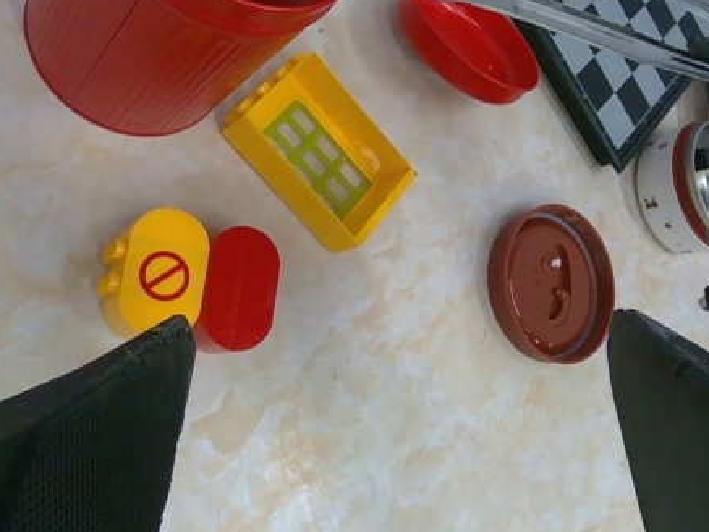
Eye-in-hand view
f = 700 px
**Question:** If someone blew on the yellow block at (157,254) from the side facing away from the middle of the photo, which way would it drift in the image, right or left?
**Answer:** right

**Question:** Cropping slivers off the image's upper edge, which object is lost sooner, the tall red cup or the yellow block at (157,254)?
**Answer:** the tall red cup

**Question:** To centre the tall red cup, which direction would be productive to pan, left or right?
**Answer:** left

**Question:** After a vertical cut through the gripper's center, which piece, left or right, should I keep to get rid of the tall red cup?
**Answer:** right

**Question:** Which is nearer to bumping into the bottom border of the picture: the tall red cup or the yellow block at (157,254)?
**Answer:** the yellow block

